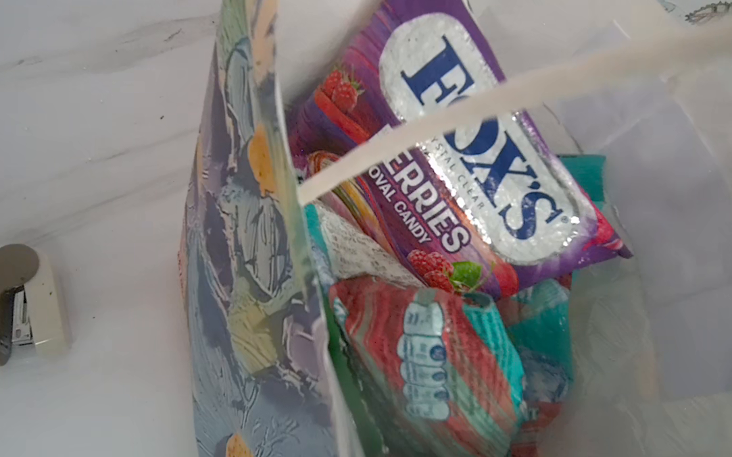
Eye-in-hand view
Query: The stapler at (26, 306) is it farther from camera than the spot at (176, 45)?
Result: No
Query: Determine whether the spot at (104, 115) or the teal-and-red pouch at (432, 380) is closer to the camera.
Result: The teal-and-red pouch at (432, 380) is closest.
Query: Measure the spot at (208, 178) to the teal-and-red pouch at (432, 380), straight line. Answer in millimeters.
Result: approx 81 mm
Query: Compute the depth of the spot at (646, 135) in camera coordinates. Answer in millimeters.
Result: The depth is 175 mm.
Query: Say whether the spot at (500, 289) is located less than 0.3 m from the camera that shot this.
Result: Yes
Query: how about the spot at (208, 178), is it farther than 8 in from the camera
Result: No
